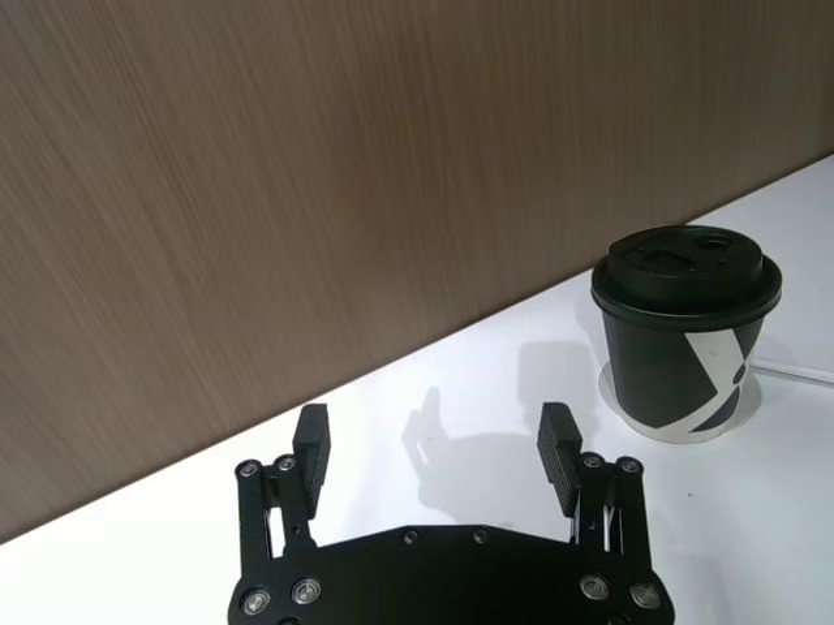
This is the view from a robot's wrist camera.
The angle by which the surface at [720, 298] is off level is 72 degrees.
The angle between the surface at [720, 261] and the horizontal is 10 degrees.
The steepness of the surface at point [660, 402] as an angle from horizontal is 79 degrees.
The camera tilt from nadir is 60 degrees.
